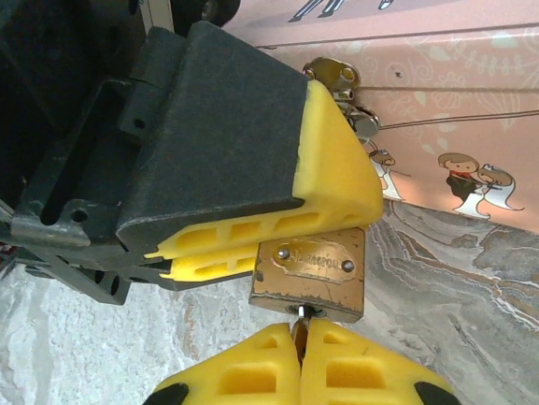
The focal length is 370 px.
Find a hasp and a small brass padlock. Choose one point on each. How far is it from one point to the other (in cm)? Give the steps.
Hasp: at (345, 97), depth ≈ 12.1 cm
Small brass padlock: at (310, 274), depth ≈ 9.1 cm
Offset across the image ≈ 5.4 cm
Depth offset = 12.1 − 9.1 = 3.0 cm
Distance = √(offset across the image² + depth offset²) = √(5.4² + 3.0²) = 6.2 cm
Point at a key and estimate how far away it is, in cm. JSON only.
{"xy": [302, 321], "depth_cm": 9.0}
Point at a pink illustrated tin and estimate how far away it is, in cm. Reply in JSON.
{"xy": [464, 121], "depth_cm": 10.6}
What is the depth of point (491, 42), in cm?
8.6
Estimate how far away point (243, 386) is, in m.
0.07
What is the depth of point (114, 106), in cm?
8.9
